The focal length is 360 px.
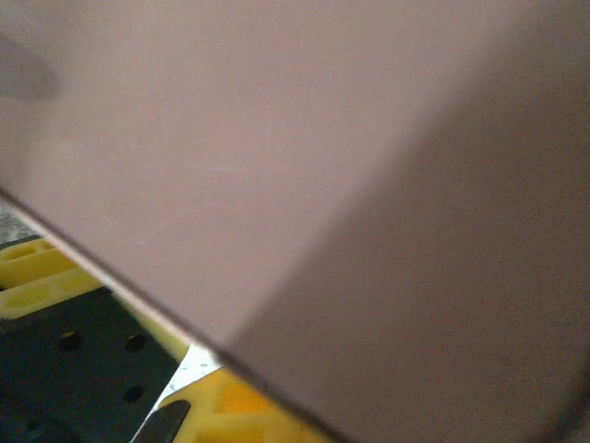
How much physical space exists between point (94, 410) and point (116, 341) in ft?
0.069

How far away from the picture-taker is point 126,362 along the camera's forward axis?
0.354ft

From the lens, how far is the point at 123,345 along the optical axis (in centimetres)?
10.6

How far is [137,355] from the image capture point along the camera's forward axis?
11.0 cm

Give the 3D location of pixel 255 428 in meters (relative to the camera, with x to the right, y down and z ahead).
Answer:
(-0.007, 0.034, 0.058)

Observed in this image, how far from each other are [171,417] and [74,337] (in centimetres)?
5.5

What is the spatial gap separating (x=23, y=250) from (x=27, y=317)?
53mm

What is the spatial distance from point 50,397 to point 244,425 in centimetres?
7.0

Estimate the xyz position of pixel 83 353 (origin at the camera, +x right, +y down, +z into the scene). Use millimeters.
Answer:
(-60, 37, 99)

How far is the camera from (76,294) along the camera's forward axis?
0.101 meters

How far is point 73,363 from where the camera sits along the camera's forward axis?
0.098 metres

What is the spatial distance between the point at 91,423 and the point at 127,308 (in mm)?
35

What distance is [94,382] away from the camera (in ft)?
0.336

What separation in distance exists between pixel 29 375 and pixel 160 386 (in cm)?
3.8

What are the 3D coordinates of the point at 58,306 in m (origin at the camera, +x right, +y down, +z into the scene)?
(-0.065, 0.023, 0.096)

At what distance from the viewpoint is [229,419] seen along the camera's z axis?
5.9cm

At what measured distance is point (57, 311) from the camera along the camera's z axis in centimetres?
9.4

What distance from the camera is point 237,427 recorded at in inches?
2.30
